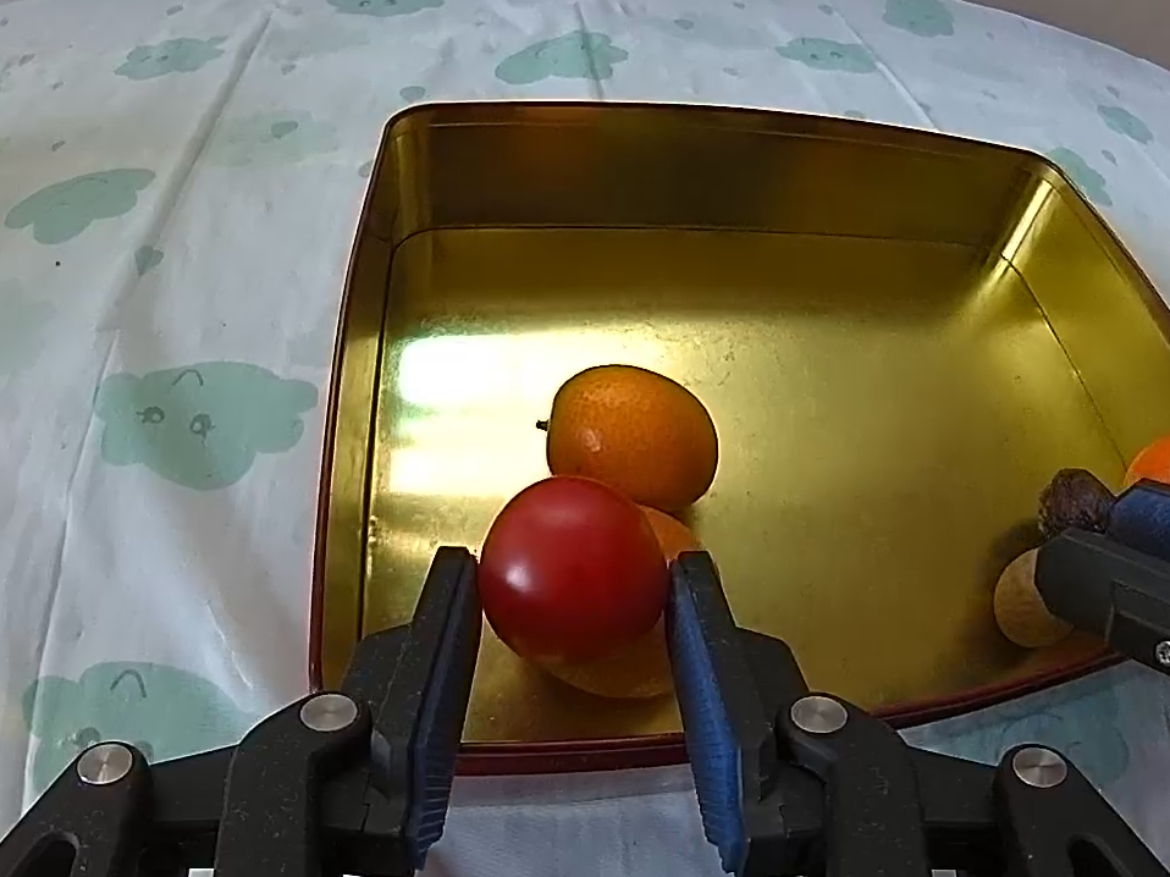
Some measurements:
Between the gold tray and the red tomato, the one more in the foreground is the red tomato.
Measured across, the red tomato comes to 1.1 inches.
